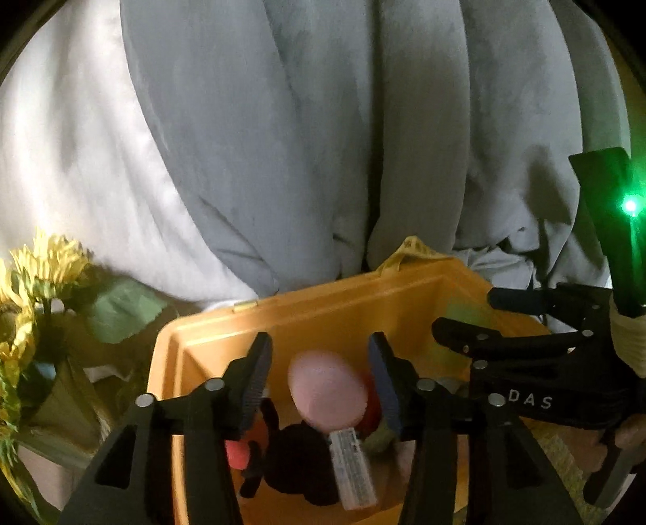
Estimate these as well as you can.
Give the depth of the spot at pixel column 191, row 88 relative to the camera. Roughly is fine. Tell me briefly. 13 centimeters or so.
Find the distance between the spot at pixel column 190, row 113 and the camera. Roughly is fine. Tell me briefly. 14 centimeters from the camera.
From where the camera stands, is the spot at pixel column 446, row 402 or the spot at pixel column 419, row 109 closer? Tell me briefly. It's the spot at pixel column 446, row 402.
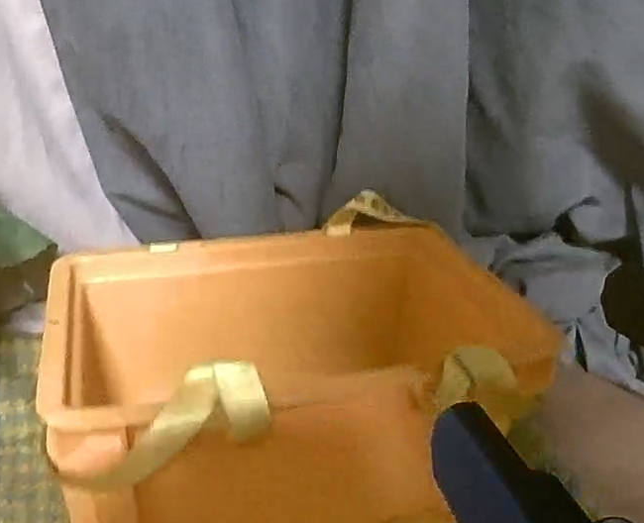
Give the depth of the spot at pixel column 255, row 224 relative to the camera. Roughly is fine. Tell me briefly. 49 centimeters or so.
Find the distance between the spot at pixel column 422, row 272 and the camera. Roughly is fine. Tell me briefly. 47 centimeters from the camera.
From where the camera stands, is the spot at pixel column 135, row 427 or the spot at pixel column 339, row 151 closer? Tell me briefly. It's the spot at pixel column 135, row 427.
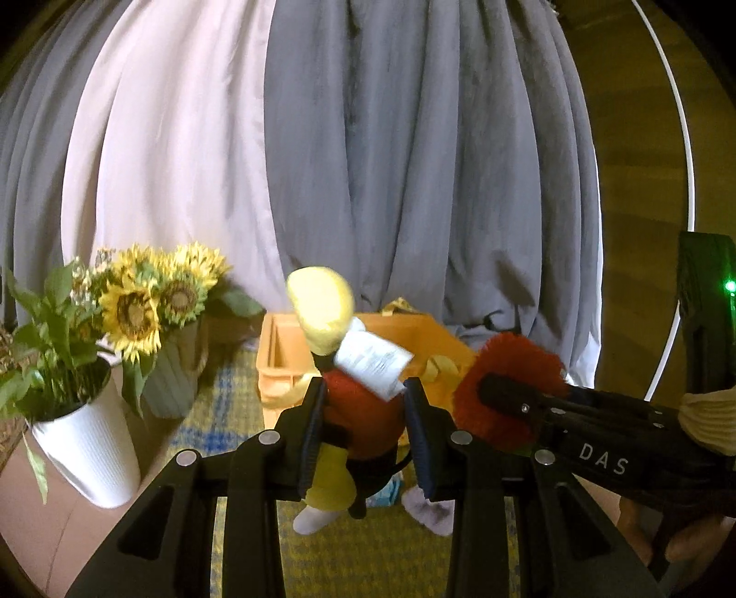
Give the depth of the spot at pixel column 527, row 297 relative to the camera. Roughly is fine. Tell me briefly. 51 centimeters or so.
Find the distance between the spot at pixel column 153, row 435 and the camera. Roughly is fine. Tell me briefly. 31 centimeters from the camera.
From where the camera stands, is the spot at pixel column 418, row 422 or the spot at pixel column 311, row 181 closer? Tell me briefly. It's the spot at pixel column 418, row 422.
